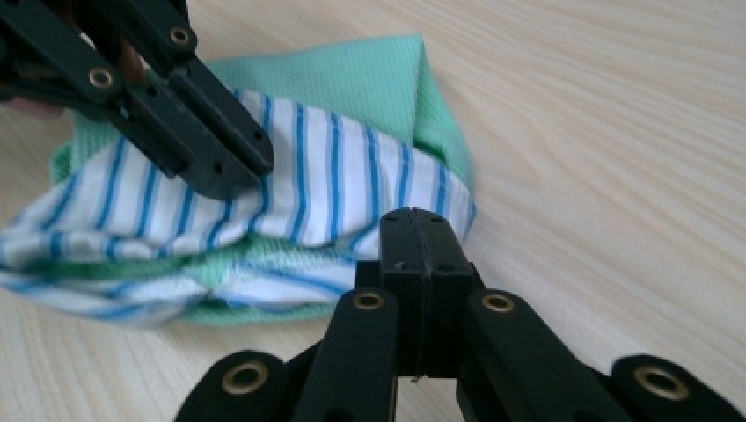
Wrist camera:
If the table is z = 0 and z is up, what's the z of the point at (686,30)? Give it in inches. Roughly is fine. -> 0
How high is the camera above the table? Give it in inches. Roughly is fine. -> 6
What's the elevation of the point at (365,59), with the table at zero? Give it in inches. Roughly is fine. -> 1
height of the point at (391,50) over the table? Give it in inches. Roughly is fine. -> 1
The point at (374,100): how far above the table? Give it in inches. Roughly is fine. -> 1
